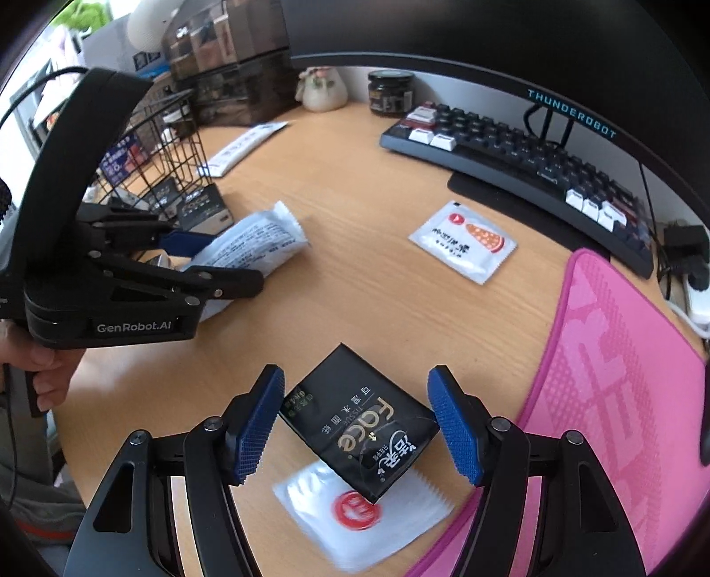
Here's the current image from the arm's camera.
- camera range to the surface at (x=544, y=434): 4.2 inches.
- measured distance the surface at (x=250, y=98) to the surface at (x=384, y=511): 19.1 inches.
- distance camera to the surface at (x=144, y=204): 8.3 inches.
- the surface at (x=551, y=114) camera depth: 7.4 inches.
- distance camera to the surface at (x=250, y=98): 12.2 inches.
- farther from camera (the surface at (x=361, y=153) vs the surface at (x=528, y=428)): The surface at (x=361, y=153).
- measured distance the surface at (x=361, y=153) to the surface at (x=544, y=434): 11.5 inches.
